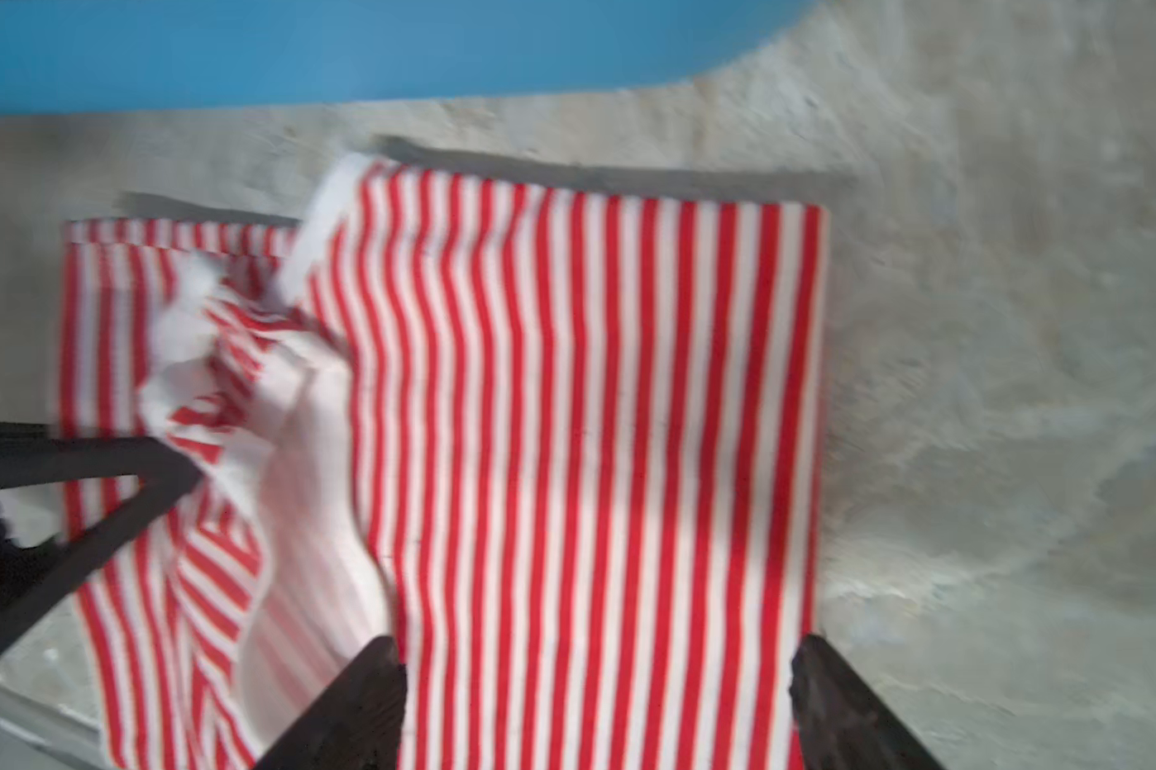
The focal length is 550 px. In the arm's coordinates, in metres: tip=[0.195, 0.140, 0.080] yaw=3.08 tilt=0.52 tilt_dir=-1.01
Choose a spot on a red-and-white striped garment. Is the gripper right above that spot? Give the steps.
Red-and-white striped garment: at (575, 374)
Going straight down, the gripper lands at: (653, 525)
Gap right in the image ≈ -0.022 m
Gap up in the image ≈ 0.040 m
Image right, in the arm's axes = (cos(yaw), sin(yaw)) = (cos(3.08), sin(3.08)) = (-0.998, 0.062)
Image up, in the arm's axes = (-sin(yaw), cos(yaw)) = (-0.062, -0.998)
Move = gap right × image right + gap up × image up = -0.022 × (-0.998, 0.062) + 0.040 × (-0.062, -0.998) = (0.019, -0.041) m
Target = tip + move = (0.195, 0.140) + (0.019, -0.041) = (0.214, 0.099) m
Length of the move = √(0.019² + (-0.041)²) = 0.045 m
Lined up (within 0.02 m)? 0.045 ≥ 0.02, so no
